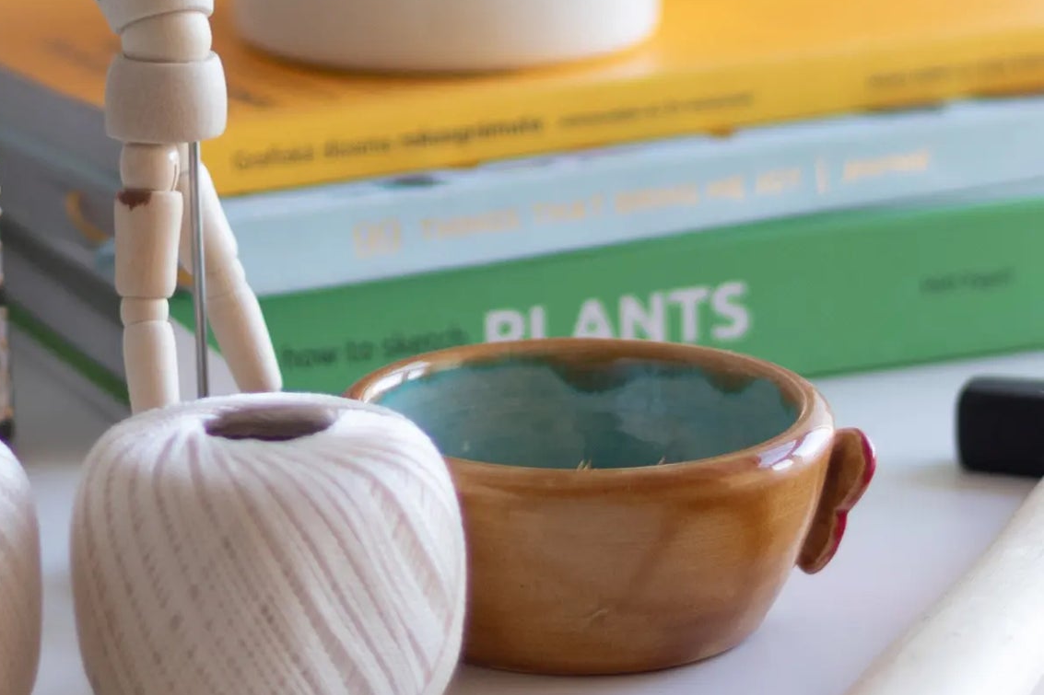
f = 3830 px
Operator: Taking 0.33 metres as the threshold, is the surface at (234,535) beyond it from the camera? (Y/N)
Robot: Y
